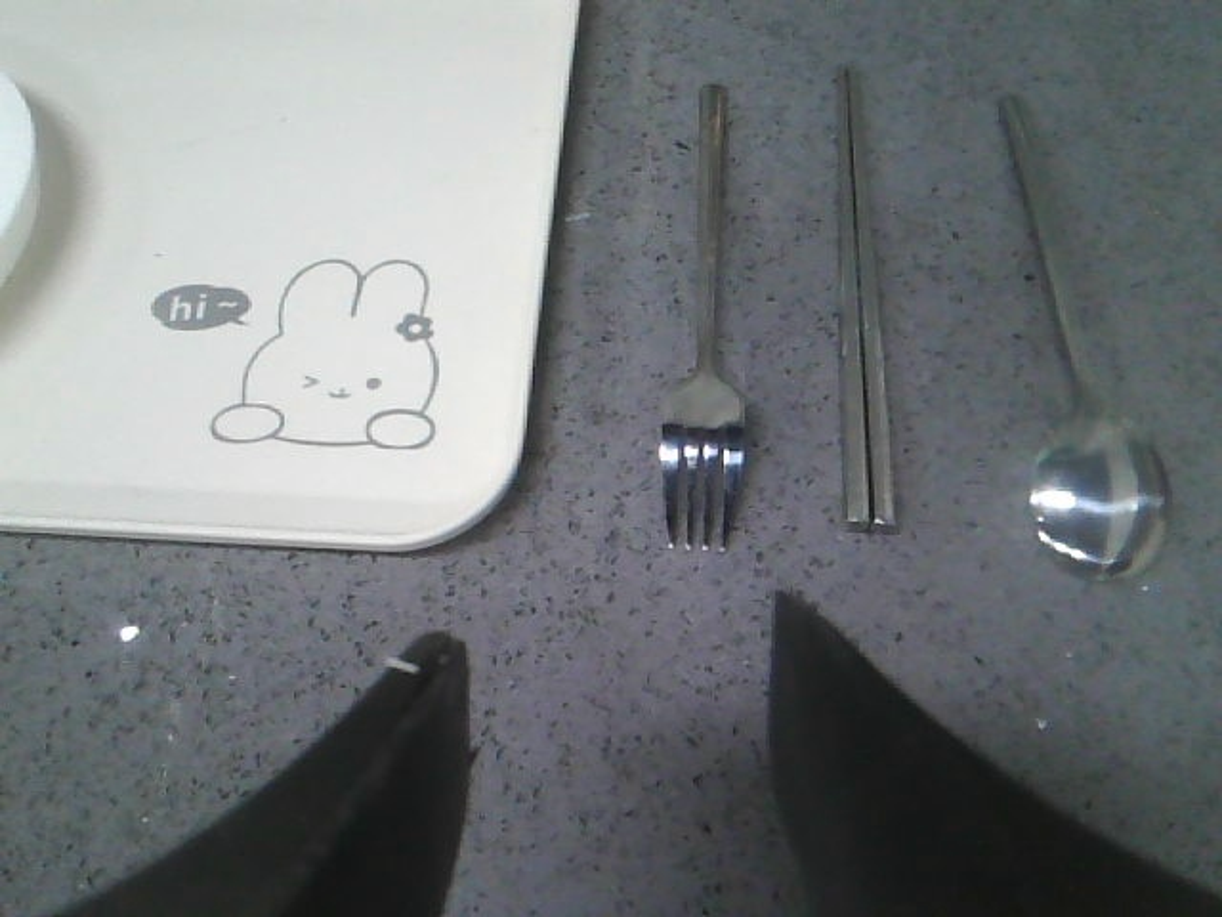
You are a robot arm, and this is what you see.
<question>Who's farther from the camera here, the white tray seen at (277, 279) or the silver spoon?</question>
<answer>The white tray.</answer>
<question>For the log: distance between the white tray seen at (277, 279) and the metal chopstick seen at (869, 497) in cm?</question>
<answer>20.1 cm.</answer>
